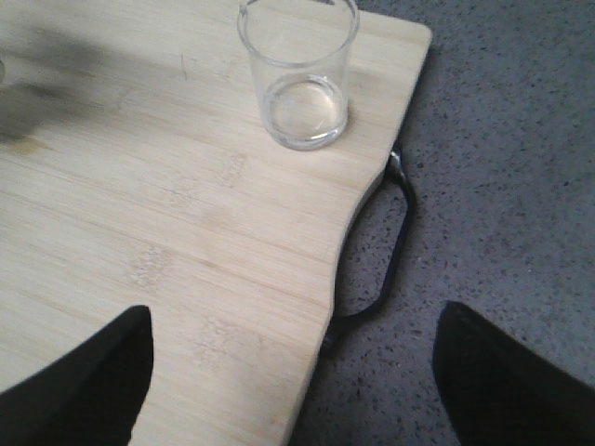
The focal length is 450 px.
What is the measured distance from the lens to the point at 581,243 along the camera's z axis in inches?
8.69

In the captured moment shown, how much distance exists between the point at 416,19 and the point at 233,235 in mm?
191

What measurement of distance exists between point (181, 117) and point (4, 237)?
0.101 metres

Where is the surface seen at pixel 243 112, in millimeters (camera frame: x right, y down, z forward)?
(-31, -53, 242)

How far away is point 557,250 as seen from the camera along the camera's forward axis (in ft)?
0.720

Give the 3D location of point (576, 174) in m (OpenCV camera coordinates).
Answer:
(0.143, -0.020, 0.238)

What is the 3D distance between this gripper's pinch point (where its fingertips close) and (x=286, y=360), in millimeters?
72

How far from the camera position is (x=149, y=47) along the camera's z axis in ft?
0.872

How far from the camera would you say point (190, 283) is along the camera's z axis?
7.86 inches

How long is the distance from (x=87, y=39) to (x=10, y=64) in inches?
1.77

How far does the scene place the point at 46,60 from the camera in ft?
0.862

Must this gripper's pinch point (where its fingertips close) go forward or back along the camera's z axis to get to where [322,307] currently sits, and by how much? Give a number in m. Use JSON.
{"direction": "forward", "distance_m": 0.075}

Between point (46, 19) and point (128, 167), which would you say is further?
point (46, 19)

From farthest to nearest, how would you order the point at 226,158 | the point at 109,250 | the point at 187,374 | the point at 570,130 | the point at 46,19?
the point at 46,19 > the point at 570,130 > the point at 226,158 > the point at 109,250 > the point at 187,374

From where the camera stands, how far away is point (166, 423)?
0.175 m

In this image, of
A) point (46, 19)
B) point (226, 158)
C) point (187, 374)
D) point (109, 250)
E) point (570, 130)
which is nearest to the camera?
point (187, 374)

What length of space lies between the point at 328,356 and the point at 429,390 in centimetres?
4.4

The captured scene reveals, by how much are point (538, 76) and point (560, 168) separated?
64 millimetres

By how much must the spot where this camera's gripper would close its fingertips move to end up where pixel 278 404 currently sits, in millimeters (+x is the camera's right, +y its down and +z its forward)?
(-9, 42, 59)

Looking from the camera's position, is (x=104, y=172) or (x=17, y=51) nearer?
(x=104, y=172)

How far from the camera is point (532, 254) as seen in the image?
0.219 m

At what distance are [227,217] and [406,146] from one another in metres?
0.107

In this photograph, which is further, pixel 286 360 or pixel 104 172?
pixel 104 172

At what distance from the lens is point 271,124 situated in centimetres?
22.3

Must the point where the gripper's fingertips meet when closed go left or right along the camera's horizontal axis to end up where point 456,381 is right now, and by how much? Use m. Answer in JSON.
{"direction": "right", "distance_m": 0.034}

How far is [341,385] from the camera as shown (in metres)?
0.195

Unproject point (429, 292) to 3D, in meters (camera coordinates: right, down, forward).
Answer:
(0.060, 0.037, 0.212)
